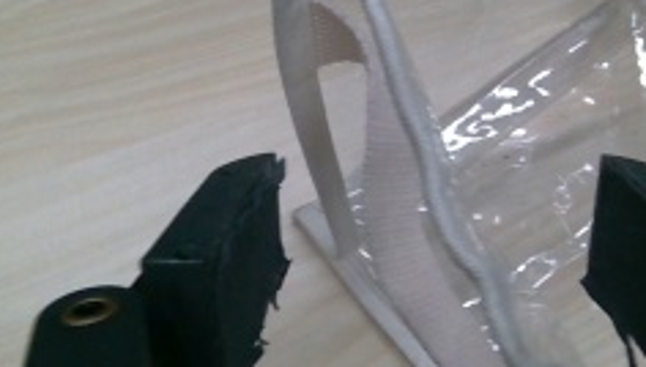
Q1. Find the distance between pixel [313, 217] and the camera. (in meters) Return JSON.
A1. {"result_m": 0.287}

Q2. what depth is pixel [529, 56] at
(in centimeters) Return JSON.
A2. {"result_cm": 32.1}

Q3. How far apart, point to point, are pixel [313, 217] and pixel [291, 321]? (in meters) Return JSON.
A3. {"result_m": 0.050}

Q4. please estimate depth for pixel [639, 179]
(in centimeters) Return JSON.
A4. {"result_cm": 8.7}

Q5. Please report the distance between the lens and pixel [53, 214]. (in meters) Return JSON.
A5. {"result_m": 0.292}

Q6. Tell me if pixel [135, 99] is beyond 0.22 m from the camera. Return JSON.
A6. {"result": true}

